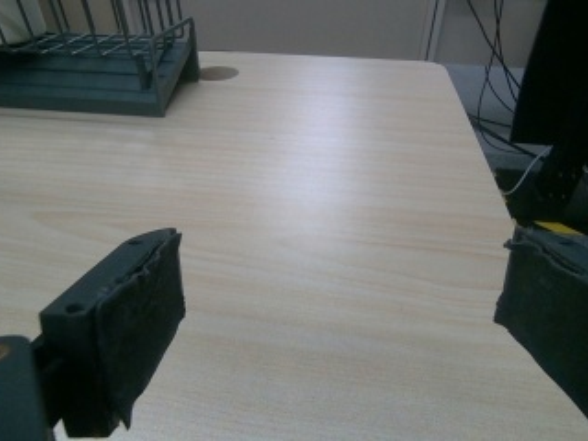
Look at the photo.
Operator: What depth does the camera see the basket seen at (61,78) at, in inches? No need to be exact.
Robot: Around 14 inches.
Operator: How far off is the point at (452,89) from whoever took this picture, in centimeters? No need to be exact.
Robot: Roughly 40 centimeters from the viewpoint.
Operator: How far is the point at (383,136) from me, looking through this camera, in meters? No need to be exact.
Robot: I'd say 0.31 meters.
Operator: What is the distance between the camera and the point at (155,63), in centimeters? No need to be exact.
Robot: 33 centimeters from the camera.
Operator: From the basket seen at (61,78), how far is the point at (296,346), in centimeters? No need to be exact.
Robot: Roughly 34 centimeters.
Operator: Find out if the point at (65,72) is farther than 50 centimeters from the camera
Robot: No.
